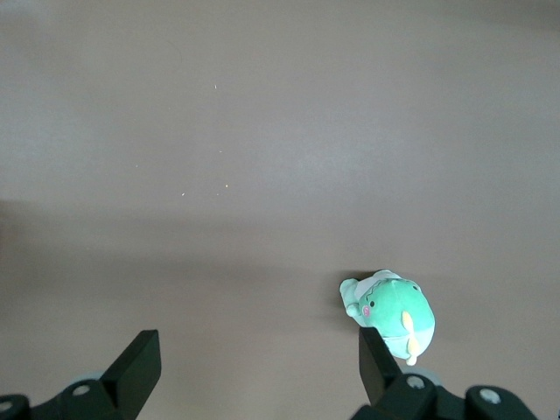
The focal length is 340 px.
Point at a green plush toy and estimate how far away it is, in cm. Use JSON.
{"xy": [388, 302], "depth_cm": 47.5}
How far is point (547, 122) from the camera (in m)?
0.62
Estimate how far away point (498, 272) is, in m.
0.65
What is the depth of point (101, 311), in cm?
63.8
